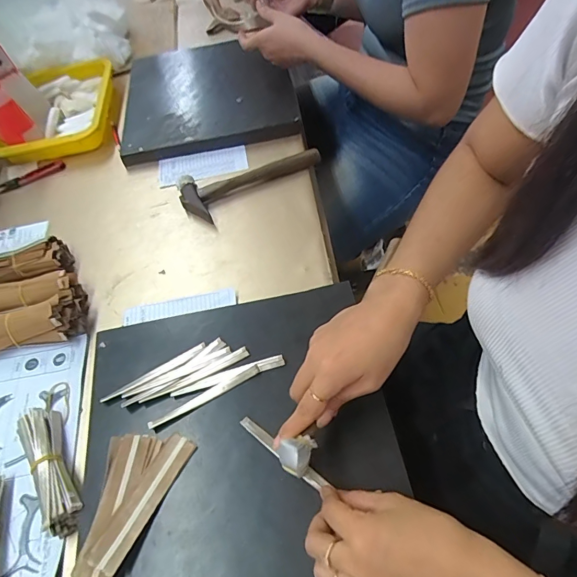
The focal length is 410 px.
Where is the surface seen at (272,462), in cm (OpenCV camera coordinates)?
(-1.6, 16.4, 36.8)

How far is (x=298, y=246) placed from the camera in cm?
55.1

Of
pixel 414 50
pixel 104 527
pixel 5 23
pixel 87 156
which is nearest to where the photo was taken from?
pixel 104 527

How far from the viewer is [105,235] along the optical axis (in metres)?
0.604

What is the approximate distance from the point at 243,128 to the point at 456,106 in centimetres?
32.8

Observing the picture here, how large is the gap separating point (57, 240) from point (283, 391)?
1.260 feet

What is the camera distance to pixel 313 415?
1.067ft

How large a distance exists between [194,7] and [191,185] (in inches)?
25.38

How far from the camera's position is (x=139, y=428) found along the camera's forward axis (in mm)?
404

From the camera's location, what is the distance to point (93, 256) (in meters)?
0.583

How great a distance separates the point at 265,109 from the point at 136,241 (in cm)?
30.9

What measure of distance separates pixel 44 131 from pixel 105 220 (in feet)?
0.872

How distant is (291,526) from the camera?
335 millimetres

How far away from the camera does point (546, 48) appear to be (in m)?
0.255

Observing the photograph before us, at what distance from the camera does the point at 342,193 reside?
746 millimetres

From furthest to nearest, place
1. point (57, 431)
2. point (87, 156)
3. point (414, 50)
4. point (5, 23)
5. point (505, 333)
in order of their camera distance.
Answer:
point (5, 23) → point (87, 156) → point (414, 50) → point (57, 431) → point (505, 333)

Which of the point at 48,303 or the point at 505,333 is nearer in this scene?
the point at 505,333

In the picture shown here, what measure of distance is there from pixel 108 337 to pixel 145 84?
0.525 m

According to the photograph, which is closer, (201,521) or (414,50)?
(201,521)

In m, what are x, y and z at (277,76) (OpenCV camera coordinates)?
(-0.019, -0.364, 0.737)

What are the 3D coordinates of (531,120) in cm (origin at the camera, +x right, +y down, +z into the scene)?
(16.7, -11.3, 28.7)

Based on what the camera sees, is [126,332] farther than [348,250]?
No

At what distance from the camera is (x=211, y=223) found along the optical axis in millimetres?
589
